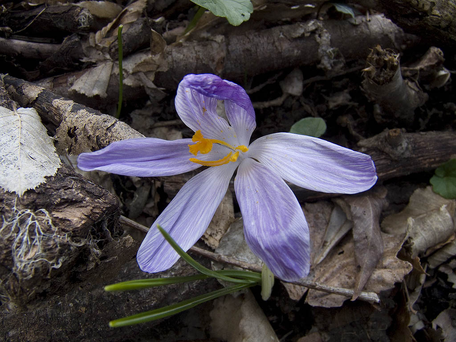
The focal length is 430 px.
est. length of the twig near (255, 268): 8.3 cm
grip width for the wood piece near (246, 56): 1.5 cm
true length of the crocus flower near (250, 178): 7.3 cm
